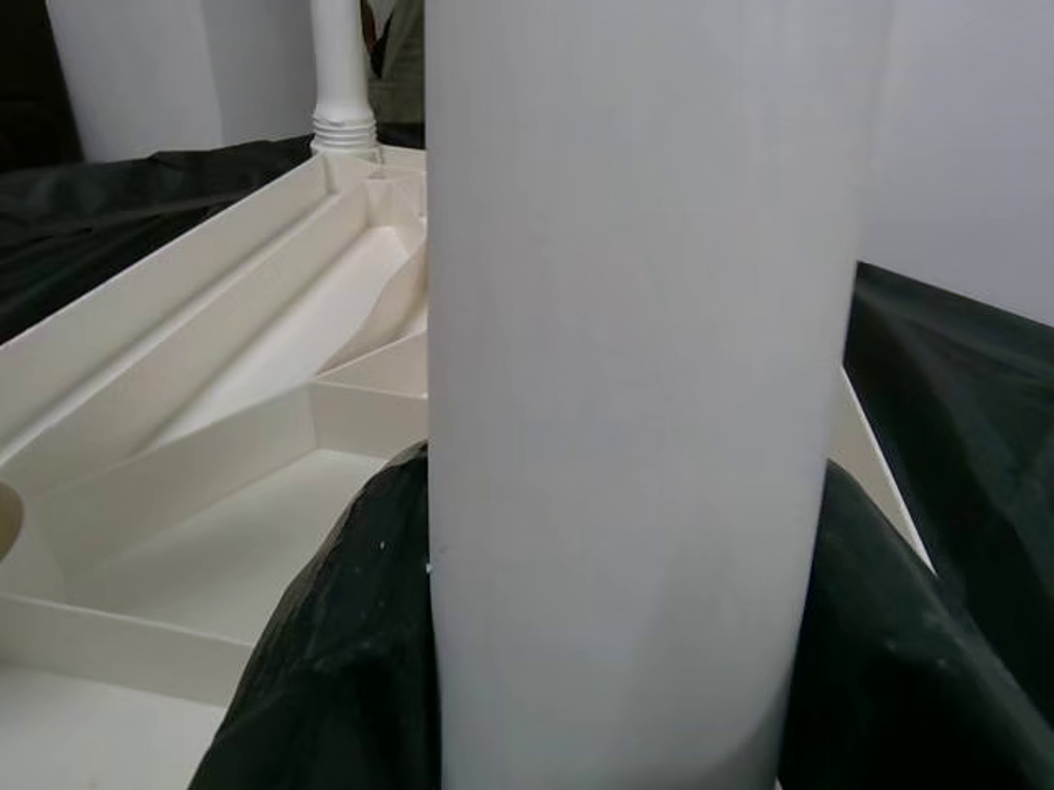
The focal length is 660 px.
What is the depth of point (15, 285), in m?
0.408
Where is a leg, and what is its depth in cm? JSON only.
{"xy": [644, 328], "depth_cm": 5.3}
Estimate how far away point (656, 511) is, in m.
0.054
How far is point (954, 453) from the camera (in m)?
0.370
